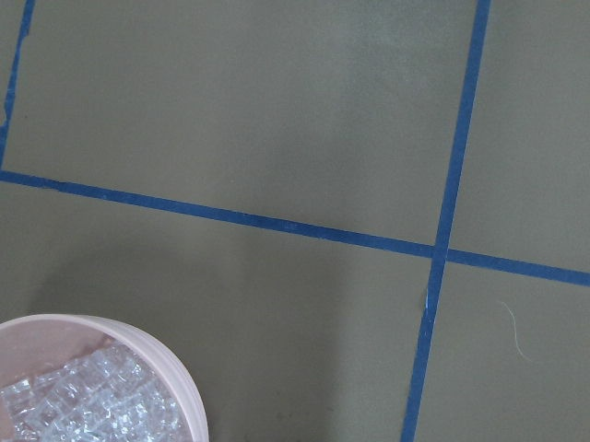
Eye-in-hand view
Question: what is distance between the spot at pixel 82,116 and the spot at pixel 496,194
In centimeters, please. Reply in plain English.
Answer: The distance of the spot at pixel 82,116 from the spot at pixel 496,194 is about 36.3 centimetres.

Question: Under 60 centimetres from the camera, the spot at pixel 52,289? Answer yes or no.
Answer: yes

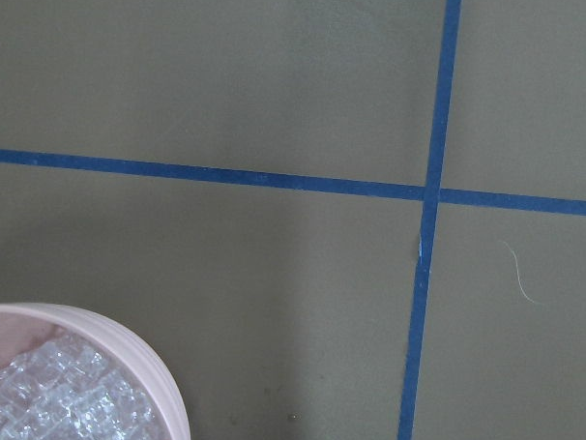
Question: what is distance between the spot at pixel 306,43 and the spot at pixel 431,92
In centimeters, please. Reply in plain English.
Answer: The distance of the spot at pixel 306,43 from the spot at pixel 431,92 is about 9.5 centimetres.

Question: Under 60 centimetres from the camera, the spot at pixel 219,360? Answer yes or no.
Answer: yes

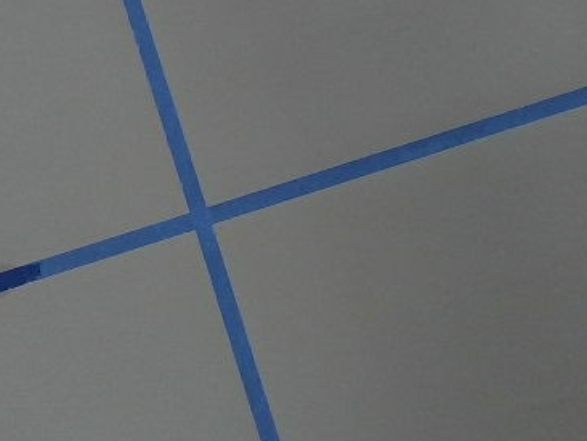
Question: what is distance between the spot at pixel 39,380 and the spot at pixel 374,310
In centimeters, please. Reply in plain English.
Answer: The distance of the spot at pixel 39,380 from the spot at pixel 374,310 is about 18.5 centimetres.

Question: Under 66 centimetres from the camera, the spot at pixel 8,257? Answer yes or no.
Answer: yes

